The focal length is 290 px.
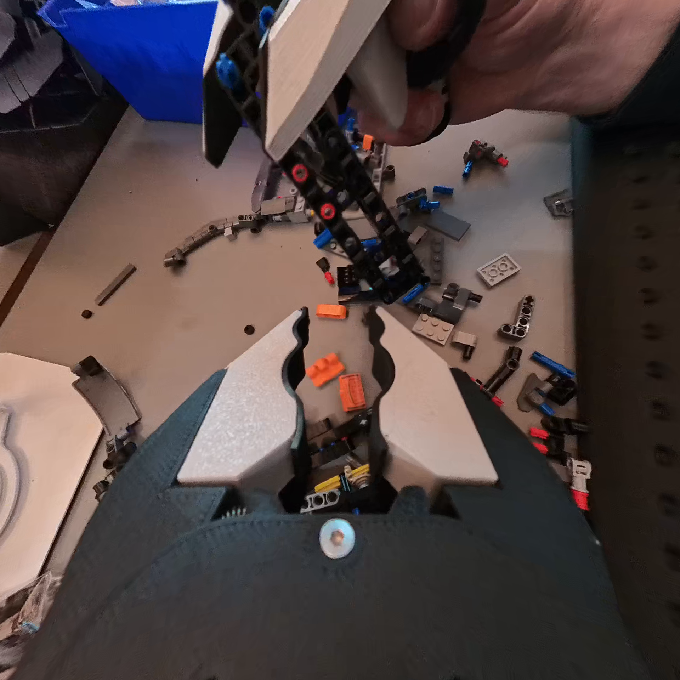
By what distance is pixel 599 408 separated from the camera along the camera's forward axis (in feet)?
0.51

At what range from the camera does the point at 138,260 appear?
280 mm

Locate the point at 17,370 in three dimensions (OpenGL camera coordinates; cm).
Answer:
(-29.3, -2.8, -25.9)

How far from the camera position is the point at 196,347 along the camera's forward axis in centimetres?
23.5

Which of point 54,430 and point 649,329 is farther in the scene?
point 54,430

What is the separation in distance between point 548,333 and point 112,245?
398 mm

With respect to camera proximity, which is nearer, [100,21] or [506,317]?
[506,317]

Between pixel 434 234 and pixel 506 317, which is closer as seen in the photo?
pixel 506 317

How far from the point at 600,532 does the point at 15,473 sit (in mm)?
384

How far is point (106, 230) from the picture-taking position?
0.30 m

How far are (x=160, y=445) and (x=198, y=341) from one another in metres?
0.18

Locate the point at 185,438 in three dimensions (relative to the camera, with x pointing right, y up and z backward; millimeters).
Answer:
(-38, -24, -71)

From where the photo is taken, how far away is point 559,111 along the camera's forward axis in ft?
0.59

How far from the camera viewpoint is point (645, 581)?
0.414ft

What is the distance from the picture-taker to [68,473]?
216 millimetres

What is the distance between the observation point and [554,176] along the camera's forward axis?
221 millimetres

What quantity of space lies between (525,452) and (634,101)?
232mm
